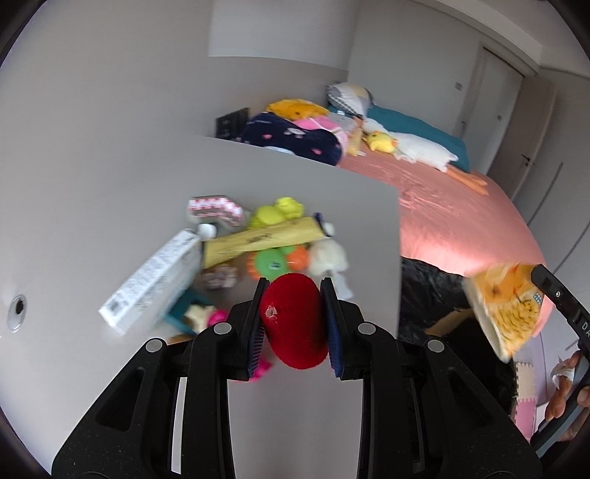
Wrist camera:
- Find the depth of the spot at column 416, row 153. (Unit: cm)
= 137.9
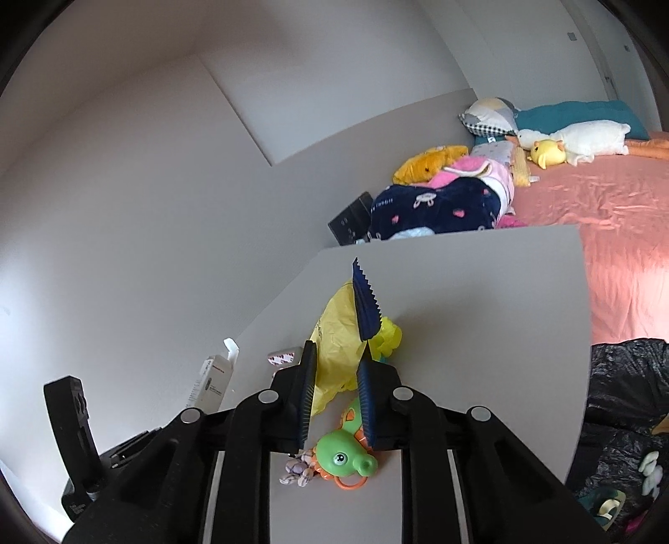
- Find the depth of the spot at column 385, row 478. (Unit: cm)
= 14.1
